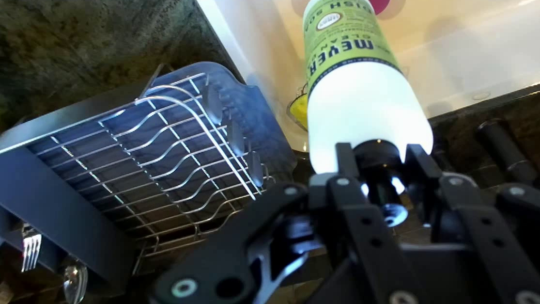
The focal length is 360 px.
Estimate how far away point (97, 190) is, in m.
0.62
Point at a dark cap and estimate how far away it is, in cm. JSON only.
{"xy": [379, 153], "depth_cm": 16.1}
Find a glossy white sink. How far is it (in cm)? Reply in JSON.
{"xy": [484, 27], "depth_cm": 71.5}
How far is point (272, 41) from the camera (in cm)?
70.8
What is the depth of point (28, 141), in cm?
46.3
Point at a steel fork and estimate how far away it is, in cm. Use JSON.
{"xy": [31, 248], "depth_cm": 54.4}
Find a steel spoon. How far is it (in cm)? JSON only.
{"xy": [75, 282], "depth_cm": 56.5}
